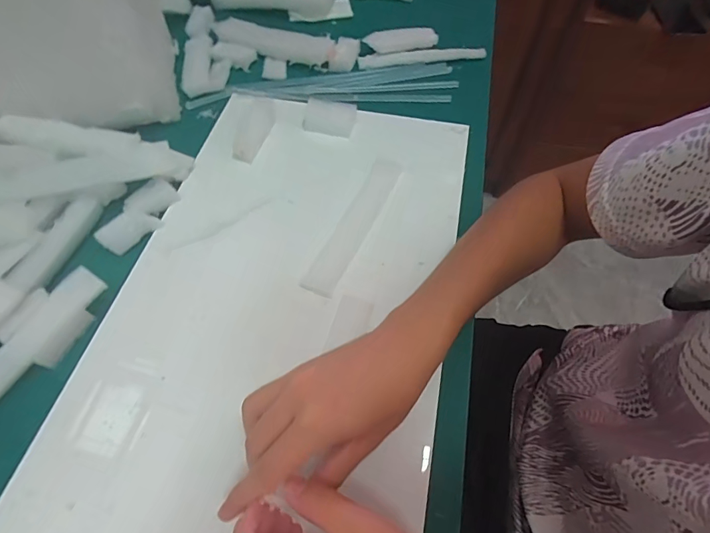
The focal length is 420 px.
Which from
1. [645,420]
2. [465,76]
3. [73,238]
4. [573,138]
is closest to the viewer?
[645,420]

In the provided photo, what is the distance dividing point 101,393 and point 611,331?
51.1 cm

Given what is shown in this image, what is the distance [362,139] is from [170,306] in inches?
10.90

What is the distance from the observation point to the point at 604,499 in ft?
1.065

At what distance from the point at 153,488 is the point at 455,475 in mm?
227

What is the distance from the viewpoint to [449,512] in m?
0.303

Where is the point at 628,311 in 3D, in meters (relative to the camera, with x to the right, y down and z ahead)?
(0.813, 0.133, 1.241)

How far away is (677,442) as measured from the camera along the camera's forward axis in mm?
263

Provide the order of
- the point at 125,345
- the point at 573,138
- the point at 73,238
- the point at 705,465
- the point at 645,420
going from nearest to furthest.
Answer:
the point at 705,465 < the point at 645,420 < the point at 125,345 < the point at 73,238 < the point at 573,138

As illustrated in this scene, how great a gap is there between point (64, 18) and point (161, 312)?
291 millimetres

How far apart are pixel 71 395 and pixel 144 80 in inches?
13.09

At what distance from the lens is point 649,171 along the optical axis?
27.7 cm

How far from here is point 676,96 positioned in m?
1.041

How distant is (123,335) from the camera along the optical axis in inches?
14.02

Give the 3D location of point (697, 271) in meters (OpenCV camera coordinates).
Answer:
(0.208, 0.003, 0.254)

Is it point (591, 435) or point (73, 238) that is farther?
point (73, 238)

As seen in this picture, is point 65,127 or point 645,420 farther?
point 65,127

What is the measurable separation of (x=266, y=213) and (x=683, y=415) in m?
0.375

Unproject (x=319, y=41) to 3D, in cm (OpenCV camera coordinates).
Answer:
(-4.8, -30.7, 56.9)

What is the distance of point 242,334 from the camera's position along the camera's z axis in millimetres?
372

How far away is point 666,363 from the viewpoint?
270mm

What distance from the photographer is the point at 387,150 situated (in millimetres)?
478
